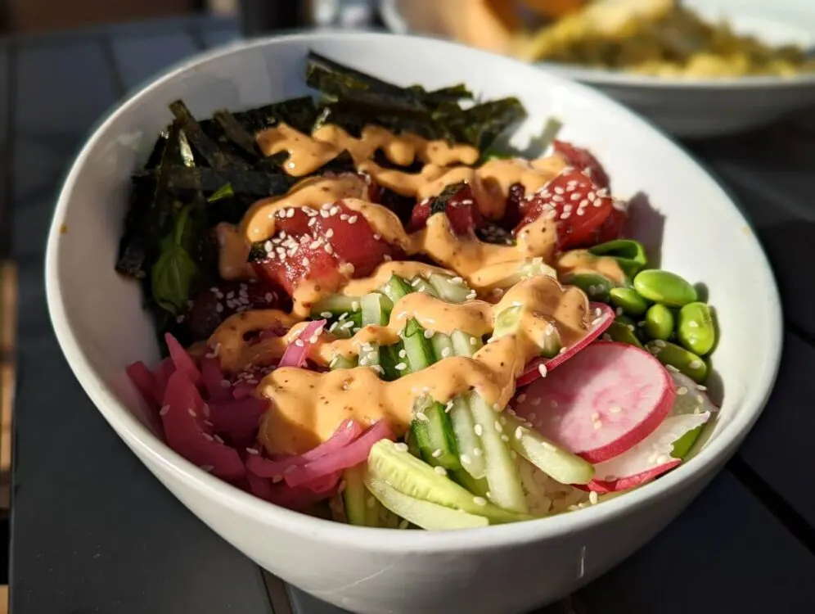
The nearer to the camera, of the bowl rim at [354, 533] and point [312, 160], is the bowl rim at [354, 533].
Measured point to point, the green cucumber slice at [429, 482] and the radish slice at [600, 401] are 5.4 cm apart.
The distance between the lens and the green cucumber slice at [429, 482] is 27.1 cm.
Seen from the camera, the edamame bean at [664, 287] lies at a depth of 33.3 cm.
